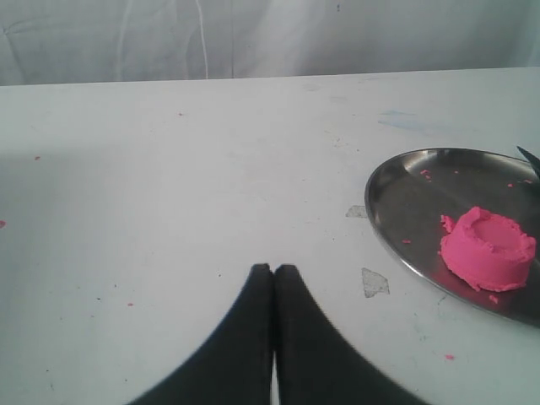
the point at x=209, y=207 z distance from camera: 40.8 centimetres
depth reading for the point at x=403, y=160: 48.0 centimetres
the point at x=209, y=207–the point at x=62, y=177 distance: 16.3 centimetres
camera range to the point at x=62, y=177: 43.9 centimetres
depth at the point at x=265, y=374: 6.7 centimetres
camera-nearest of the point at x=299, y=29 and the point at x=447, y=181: the point at x=447, y=181
